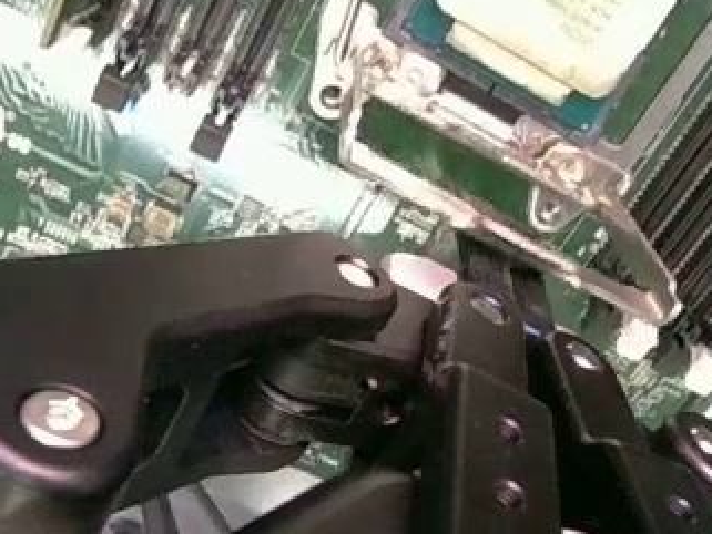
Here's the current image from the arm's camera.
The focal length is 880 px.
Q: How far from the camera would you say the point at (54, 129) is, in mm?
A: 200 mm.
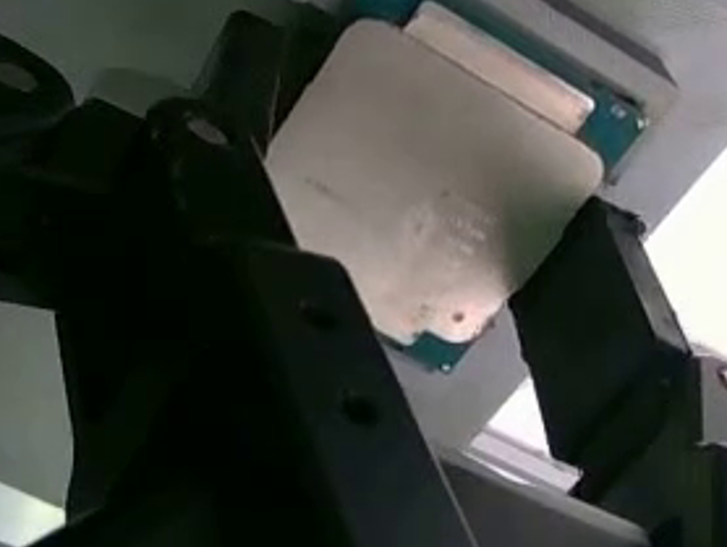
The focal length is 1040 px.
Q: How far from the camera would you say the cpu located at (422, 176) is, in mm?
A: 145 mm.
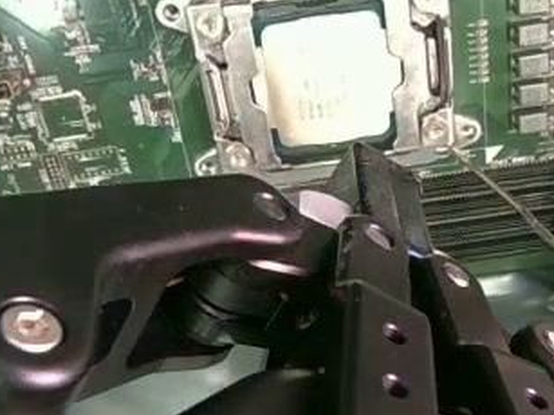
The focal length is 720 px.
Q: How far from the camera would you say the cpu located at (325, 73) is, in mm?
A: 239 mm.
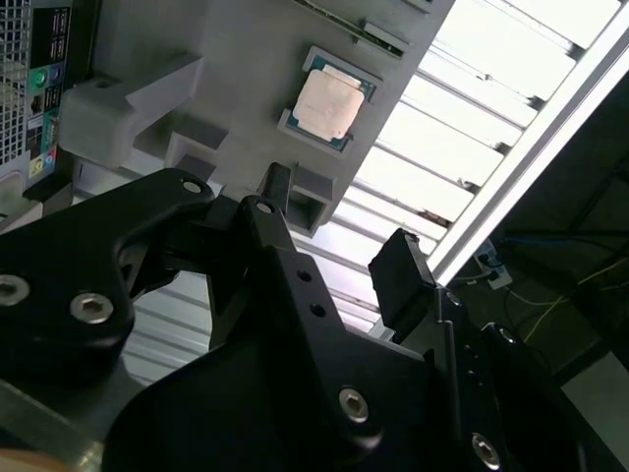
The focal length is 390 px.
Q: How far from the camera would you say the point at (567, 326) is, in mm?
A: 1499 mm.
